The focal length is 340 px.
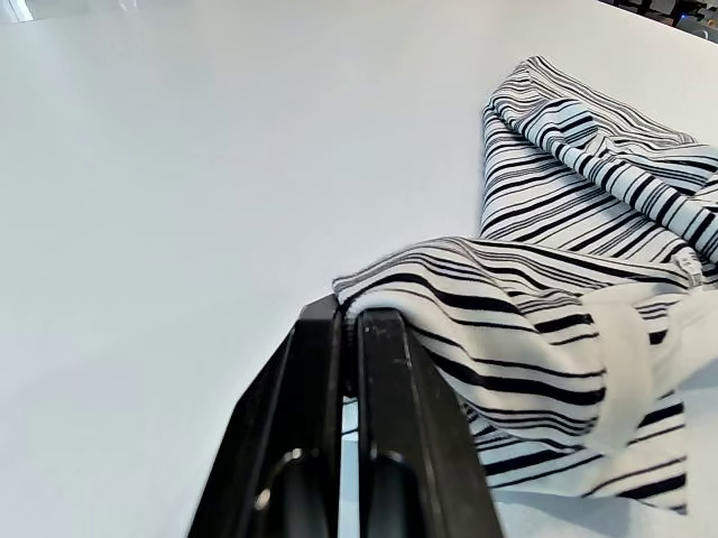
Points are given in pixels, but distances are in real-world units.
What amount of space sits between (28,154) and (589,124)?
39.5 cm

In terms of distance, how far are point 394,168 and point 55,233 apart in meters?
0.206

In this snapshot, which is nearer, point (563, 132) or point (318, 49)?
point (563, 132)

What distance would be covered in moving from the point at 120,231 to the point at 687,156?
14.65 inches

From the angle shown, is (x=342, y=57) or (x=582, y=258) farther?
(x=342, y=57)

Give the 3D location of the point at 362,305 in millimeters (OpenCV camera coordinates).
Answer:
(0, 4, 83)

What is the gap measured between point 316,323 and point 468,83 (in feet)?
1.184

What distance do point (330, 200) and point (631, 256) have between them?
0.562 ft

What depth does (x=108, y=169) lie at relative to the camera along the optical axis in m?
0.217

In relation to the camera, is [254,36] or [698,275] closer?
[698,275]

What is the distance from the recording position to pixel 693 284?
6.53 inches

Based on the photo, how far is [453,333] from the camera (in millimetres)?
86

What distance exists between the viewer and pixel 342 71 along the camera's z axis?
333 mm

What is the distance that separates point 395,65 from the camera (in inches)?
13.86

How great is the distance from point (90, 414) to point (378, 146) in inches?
9.20

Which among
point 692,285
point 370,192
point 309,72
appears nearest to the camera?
point 692,285

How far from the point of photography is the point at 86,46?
0.327 m

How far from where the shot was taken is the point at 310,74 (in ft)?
1.055

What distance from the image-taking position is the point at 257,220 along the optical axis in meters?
0.202

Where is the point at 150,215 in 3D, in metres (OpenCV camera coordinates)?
(-0.122, -0.042, 0.197)

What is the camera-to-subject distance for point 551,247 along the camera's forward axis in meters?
0.184

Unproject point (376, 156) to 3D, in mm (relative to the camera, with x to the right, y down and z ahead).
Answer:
(11, -98, 251)

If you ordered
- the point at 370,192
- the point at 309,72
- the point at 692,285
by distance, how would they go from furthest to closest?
the point at 309,72 > the point at 370,192 > the point at 692,285
